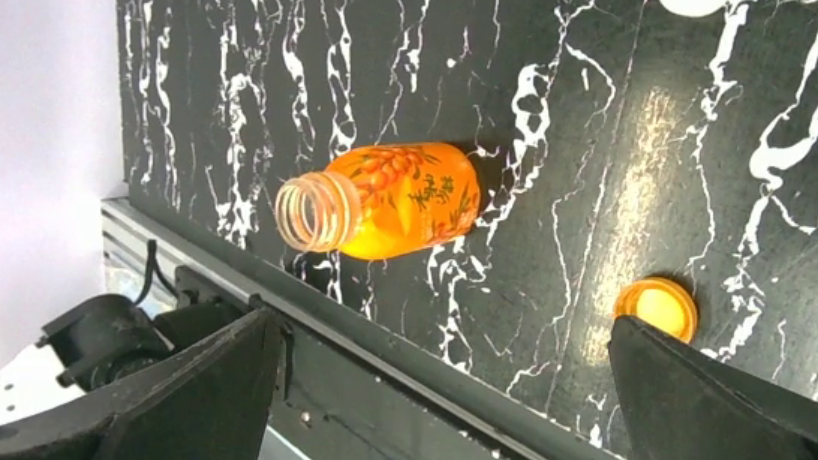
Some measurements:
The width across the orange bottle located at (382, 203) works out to 6 centimeters.
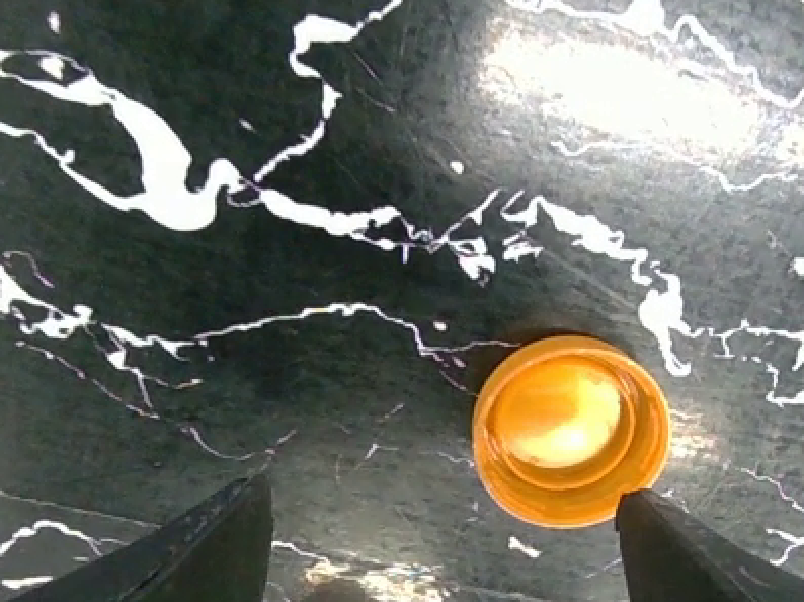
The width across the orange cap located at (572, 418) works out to 4 centimeters.
